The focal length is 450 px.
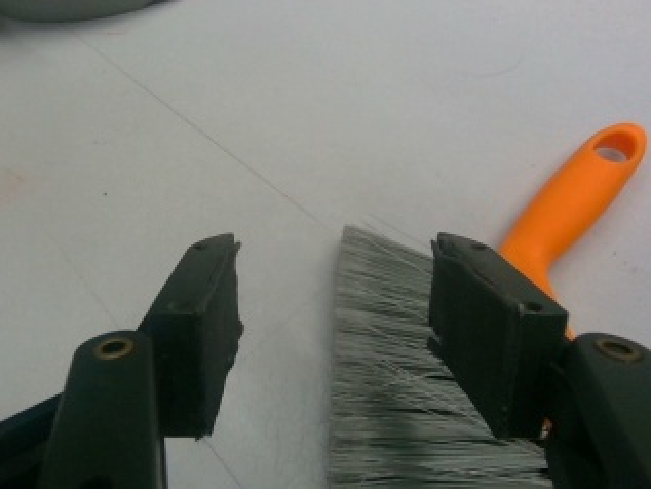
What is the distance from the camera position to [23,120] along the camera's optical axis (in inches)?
9.61

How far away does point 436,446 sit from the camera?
0.147m

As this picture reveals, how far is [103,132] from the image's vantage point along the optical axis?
23.8cm

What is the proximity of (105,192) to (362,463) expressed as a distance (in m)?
0.168

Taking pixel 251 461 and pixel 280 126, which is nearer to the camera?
pixel 251 461

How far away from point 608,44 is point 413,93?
0.130m

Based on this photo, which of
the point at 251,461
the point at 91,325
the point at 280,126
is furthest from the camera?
the point at 280,126

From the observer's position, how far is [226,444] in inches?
5.78

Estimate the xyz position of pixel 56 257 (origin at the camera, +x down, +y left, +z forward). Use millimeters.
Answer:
(6, 119, 189)

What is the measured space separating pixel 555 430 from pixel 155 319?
0.064 metres

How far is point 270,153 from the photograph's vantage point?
0.747ft

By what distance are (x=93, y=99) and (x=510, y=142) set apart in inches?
9.22

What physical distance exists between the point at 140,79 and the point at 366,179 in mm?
158

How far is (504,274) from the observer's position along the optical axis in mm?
83

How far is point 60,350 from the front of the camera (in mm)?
164

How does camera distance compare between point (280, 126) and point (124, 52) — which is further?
point (124, 52)

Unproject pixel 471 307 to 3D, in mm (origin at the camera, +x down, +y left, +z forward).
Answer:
(12, -27, 85)

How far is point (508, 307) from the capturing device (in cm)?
7.4

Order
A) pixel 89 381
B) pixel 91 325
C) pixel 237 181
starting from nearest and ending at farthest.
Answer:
pixel 89 381
pixel 91 325
pixel 237 181

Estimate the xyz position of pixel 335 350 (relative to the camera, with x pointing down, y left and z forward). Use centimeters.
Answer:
(3.9, -0.4, 16.6)

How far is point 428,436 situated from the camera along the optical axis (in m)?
0.149

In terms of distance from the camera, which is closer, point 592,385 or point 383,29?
point 592,385

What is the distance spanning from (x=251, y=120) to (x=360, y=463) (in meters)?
0.178
